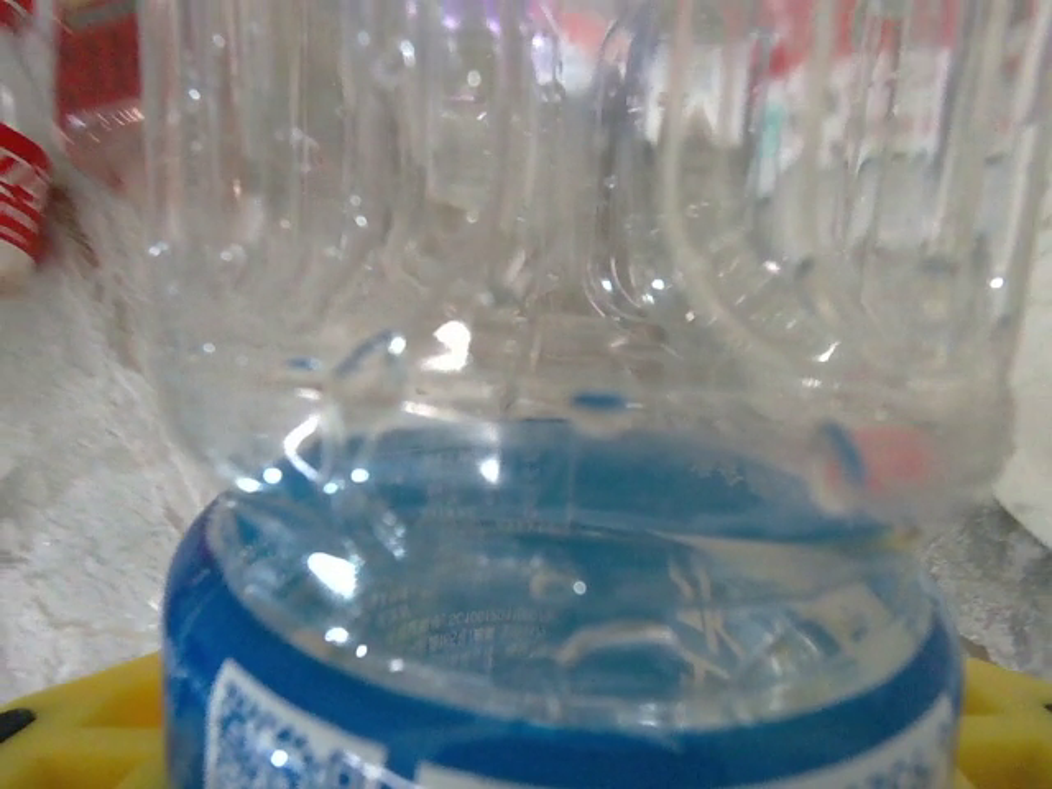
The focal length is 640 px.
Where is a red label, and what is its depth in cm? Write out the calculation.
Position in the image: (17, 184)
Edge pixels: (25, 137), (25, 252)
Apparent size = 252 - 137 = 115 px
Actual size ~ 4.7 cm
Distance = focal length * actual size / apparent size = 640 * 4.7 / 115 = 26.2 cm
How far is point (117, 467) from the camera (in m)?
0.256
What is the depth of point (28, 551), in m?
0.252
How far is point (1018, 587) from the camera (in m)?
0.220
